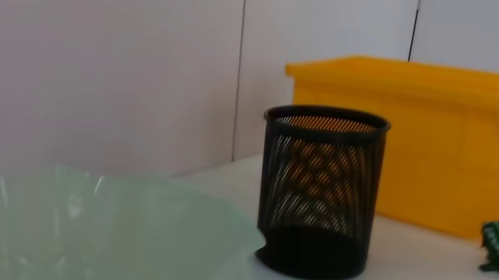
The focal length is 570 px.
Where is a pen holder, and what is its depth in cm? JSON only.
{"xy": [322, 190], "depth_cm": 36.0}
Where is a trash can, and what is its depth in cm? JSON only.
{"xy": [317, 237], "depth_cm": 37.0}
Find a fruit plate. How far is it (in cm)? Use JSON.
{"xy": [200, 237], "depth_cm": 36.3}
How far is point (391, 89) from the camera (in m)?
0.453
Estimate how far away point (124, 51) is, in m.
0.480
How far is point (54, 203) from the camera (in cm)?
38.8
